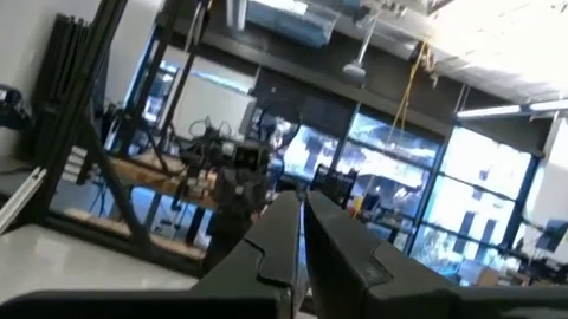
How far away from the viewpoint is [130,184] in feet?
5.844

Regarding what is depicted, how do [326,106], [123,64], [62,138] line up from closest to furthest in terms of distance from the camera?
[62,138], [123,64], [326,106]

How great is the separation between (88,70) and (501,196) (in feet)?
18.417

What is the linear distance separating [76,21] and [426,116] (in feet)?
14.601

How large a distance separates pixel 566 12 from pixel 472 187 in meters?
2.486

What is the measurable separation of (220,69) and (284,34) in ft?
3.162

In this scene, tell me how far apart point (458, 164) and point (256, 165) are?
5123 millimetres

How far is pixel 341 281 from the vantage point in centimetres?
6.9

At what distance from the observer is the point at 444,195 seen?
5160 millimetres

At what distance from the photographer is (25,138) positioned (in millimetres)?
4362

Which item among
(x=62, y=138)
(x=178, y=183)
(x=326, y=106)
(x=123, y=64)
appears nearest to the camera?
(x=62, y=138)

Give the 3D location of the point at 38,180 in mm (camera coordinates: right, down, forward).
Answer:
(-456, 39, 697)

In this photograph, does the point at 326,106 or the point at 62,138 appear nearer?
the point at 62,138

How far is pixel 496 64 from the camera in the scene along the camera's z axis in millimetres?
4512

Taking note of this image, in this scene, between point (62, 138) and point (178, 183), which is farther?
point (178, 183)

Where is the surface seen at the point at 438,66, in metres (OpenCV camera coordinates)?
(2.028, -1.225, 5.075)

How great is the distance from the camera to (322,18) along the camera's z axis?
457.6 centimetres

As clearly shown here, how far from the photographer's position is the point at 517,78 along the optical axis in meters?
4.599

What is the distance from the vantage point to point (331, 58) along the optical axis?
5151 mm

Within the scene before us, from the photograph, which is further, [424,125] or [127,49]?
[424,125]

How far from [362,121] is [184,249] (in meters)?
4.518

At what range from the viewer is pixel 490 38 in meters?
4.099

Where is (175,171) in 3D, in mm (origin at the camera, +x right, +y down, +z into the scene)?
(-557, 63, 1962)
